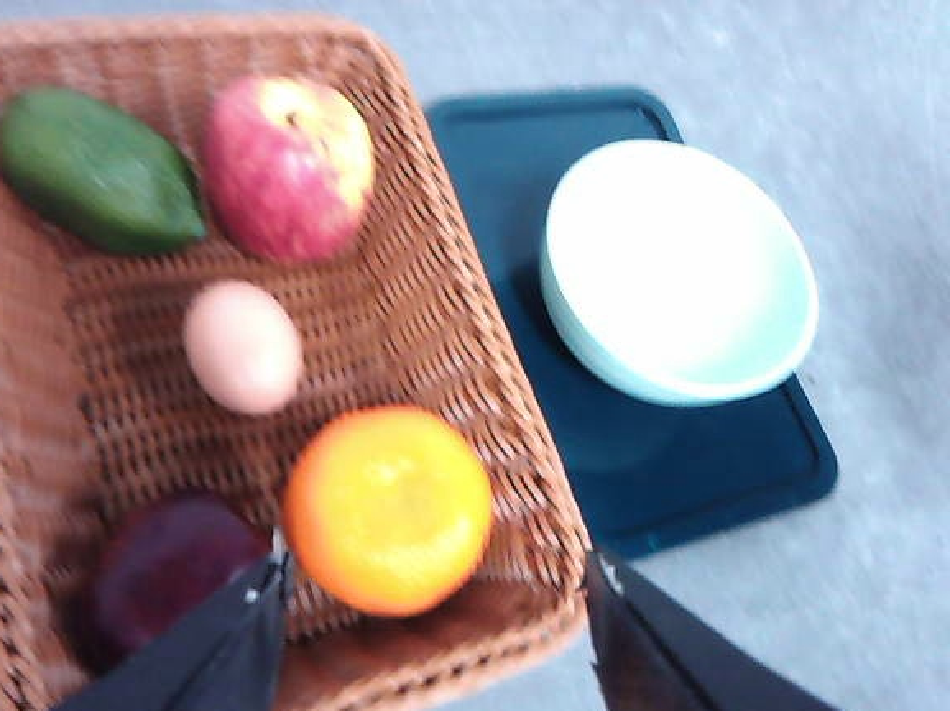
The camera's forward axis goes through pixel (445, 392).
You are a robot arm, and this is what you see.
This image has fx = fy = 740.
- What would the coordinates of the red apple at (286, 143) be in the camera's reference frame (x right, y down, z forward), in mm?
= [-62, -97, 291]
